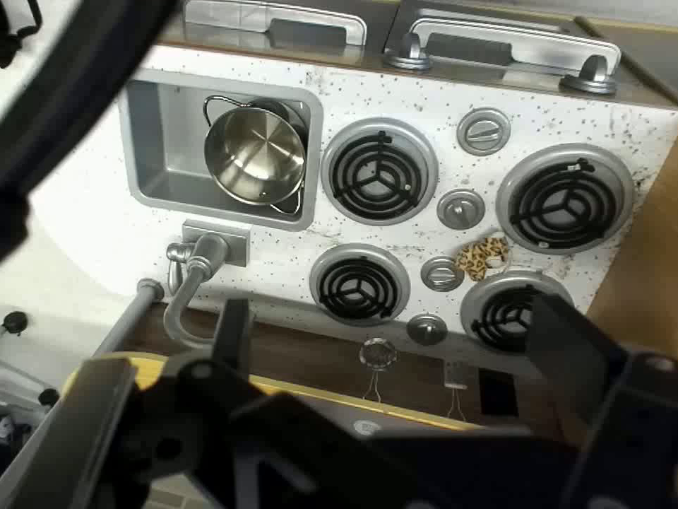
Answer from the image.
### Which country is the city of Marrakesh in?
Marrakesh is in Morocco.

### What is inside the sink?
A silver pot

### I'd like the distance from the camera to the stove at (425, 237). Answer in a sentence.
The stove at (425, 237) is at a depth of 64.7 cm.

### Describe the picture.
A toy-like kitchen counter is seen from above, with a metal pot in a gray sink, a faucet, four black coil burners with knobs, and a small leopard-print item, while dark gripper parts fill the foreground.

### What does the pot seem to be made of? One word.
Metal

